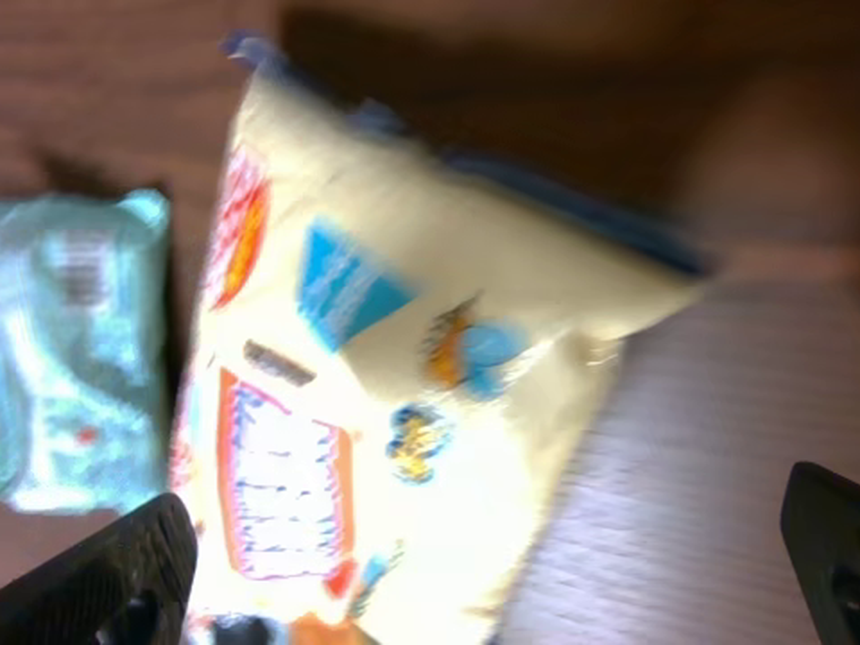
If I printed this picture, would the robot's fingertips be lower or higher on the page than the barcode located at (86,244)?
Lower.
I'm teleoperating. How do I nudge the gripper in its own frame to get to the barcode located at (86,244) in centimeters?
12.6 centimetres left / 1.5 centimetres up / 10.9 centimetres forward.
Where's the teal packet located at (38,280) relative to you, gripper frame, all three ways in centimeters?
13.9 centimetres left / 0.6 centimetres up / 10.1 centimetres forward.
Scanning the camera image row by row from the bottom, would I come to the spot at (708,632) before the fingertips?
Yes.
